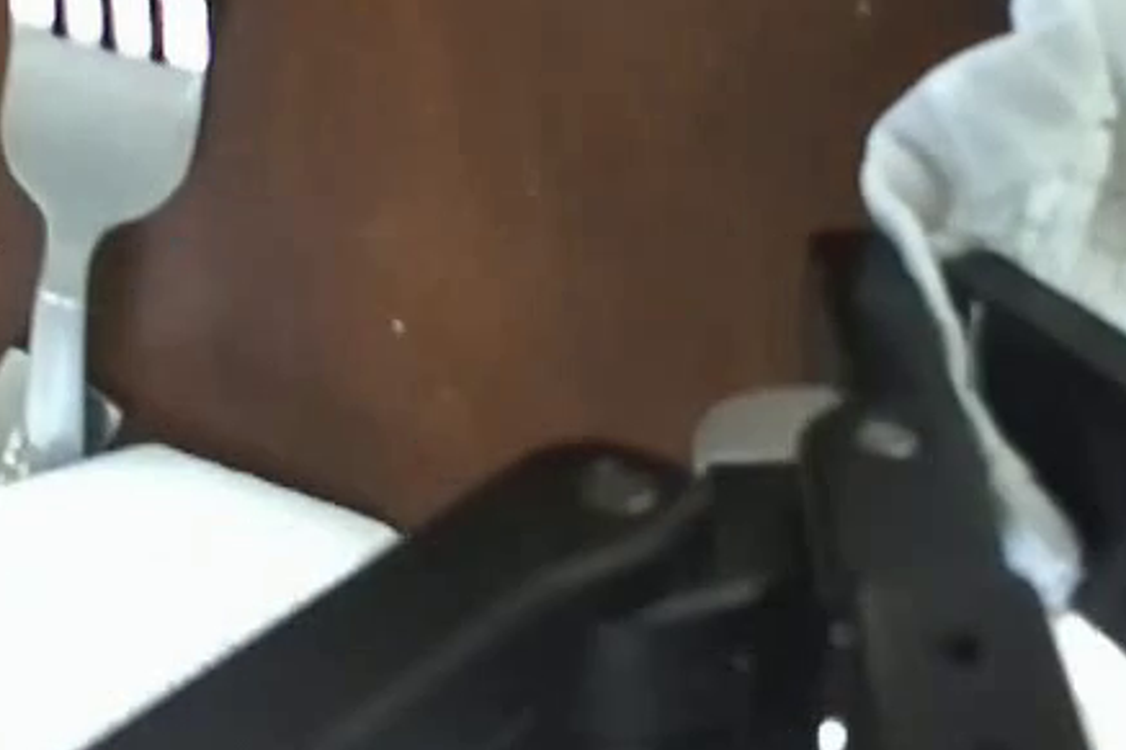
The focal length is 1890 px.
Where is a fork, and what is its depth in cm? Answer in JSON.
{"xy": [106, 73], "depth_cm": 25.5}
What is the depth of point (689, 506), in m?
0.12
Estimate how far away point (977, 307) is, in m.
0.16
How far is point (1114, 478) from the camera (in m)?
0.13
